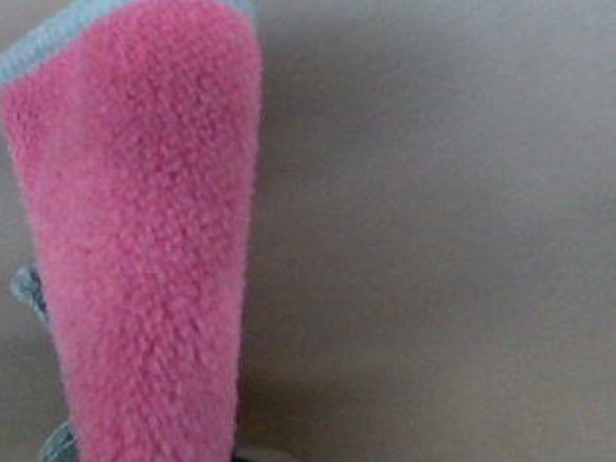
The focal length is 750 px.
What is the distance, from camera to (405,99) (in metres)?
0.153

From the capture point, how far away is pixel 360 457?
6.89 inches

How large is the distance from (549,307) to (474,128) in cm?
4.2

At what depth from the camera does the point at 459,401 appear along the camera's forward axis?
17.2 cm

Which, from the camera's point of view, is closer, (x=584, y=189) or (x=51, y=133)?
(x=51, y=133)

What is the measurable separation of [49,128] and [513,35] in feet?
0.302

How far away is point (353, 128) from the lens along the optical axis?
6.11 inches

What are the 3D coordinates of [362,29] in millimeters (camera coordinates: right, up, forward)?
(11, 41, 149)

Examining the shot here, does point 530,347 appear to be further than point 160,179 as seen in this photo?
Yes

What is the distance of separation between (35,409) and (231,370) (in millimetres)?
81

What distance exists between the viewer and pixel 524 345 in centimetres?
16.8

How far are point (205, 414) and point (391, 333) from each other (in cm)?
7.0

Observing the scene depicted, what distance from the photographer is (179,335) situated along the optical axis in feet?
0.346

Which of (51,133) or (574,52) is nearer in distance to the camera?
(51,133)

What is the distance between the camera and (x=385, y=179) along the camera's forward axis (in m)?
0.158

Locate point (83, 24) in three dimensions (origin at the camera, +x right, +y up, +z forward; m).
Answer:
(-0.037, 0.034, 0.117)

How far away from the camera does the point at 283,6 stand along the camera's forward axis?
0.148 m

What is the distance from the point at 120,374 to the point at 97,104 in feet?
0.131

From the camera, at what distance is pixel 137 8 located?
0.112 metres

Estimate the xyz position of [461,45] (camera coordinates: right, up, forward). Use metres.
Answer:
(0.031, 0.038, 0.150)
